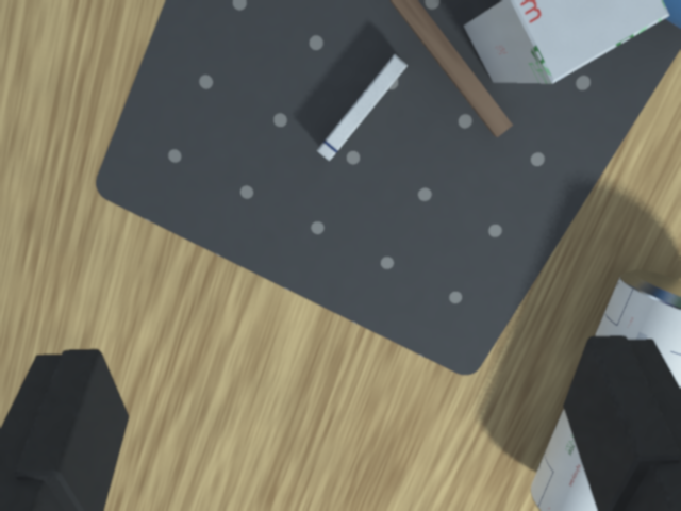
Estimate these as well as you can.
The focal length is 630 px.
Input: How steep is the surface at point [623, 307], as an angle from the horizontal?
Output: 76 degrees.
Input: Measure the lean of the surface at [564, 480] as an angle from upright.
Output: 34 degrees.
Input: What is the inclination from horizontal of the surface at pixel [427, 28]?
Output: 0 degrees.
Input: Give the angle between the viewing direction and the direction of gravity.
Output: 16 degrees.
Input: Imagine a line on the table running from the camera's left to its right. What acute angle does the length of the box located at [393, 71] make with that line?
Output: 50 degrees.
